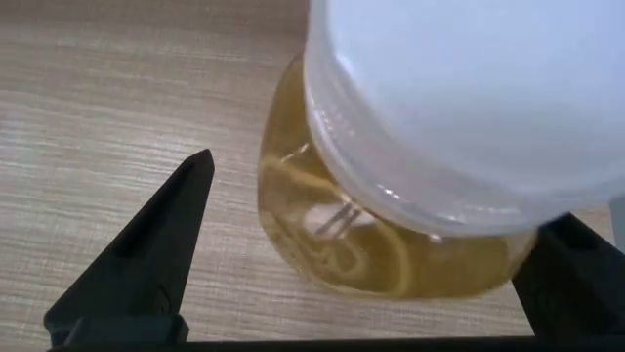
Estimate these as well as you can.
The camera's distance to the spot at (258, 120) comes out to 21.7 centimeters.
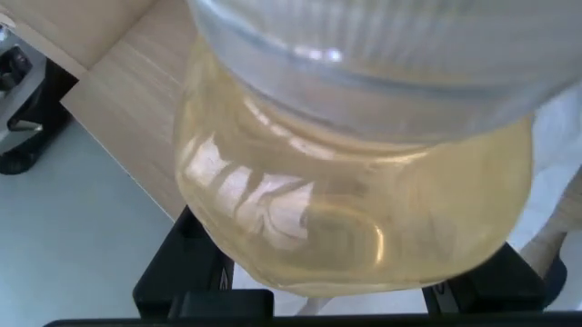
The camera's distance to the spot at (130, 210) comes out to 115.5 centimeters.
